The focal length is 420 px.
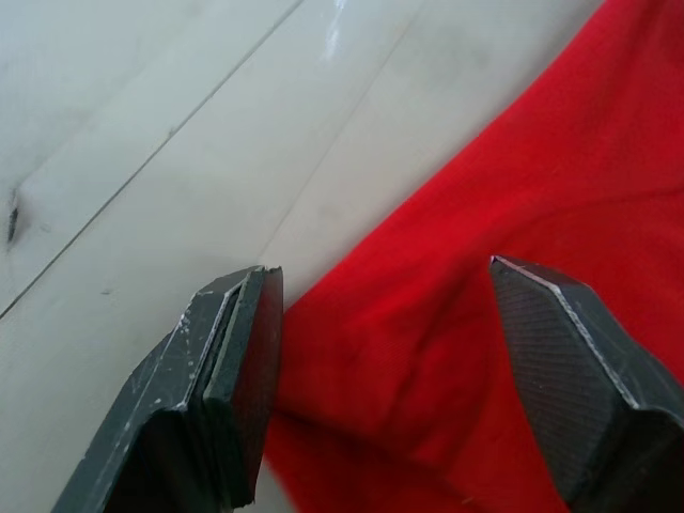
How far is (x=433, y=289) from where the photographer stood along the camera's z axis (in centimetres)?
9.9

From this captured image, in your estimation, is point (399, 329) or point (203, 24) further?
point (203, 24)

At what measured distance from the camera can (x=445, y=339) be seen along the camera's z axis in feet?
0.322

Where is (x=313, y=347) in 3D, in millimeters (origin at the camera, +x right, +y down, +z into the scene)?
(-6, 20, 93)

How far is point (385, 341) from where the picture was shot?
0.309ft

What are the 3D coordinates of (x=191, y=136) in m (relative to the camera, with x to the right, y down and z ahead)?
(-0.040, -0.032, 0.112)

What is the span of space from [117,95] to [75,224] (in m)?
0.039

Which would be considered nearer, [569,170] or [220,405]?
[220,405]

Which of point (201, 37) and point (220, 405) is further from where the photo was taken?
point (201, 37)

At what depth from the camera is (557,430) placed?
6.9cm

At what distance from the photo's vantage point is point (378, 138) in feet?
0.414

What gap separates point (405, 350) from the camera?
9.4 cm

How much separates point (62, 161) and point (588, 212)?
0.138 m

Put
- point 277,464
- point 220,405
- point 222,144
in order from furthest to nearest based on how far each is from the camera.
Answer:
point 222,144 → point 277,464 → point 220,405

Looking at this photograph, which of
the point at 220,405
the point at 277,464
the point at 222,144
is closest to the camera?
the point at 220,405

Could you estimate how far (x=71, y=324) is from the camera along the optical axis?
0.295 feet

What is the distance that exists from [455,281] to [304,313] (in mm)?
37

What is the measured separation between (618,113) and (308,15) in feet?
0.342

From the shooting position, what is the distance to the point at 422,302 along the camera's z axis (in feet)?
0.322

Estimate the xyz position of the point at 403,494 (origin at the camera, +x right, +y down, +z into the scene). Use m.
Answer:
(0.013, 0.050, 0.087)

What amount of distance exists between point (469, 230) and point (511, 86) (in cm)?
7.5

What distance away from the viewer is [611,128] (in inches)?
4.92

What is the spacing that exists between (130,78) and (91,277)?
0.189 ft
